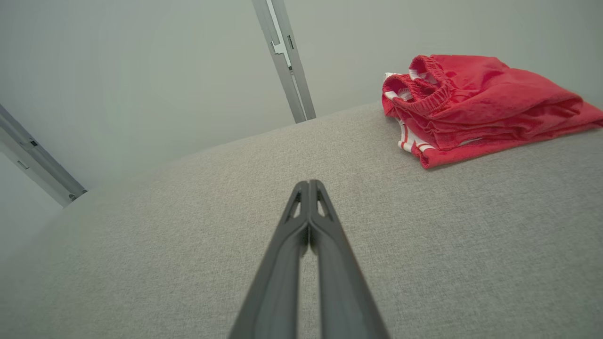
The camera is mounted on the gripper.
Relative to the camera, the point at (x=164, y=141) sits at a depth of 82.7 cm.
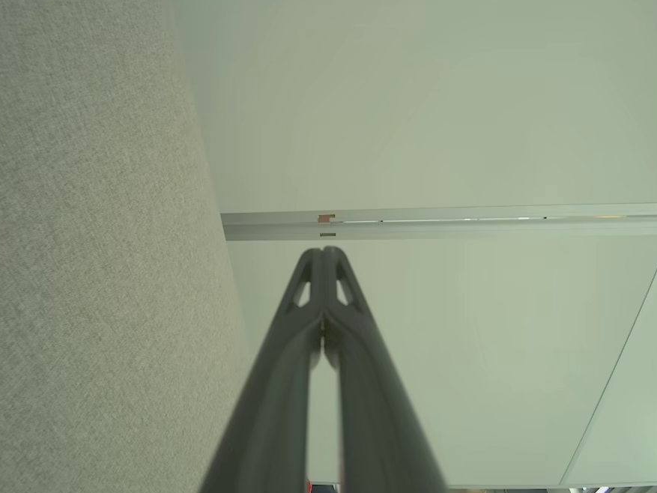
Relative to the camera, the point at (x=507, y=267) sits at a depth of 76.1 cm.
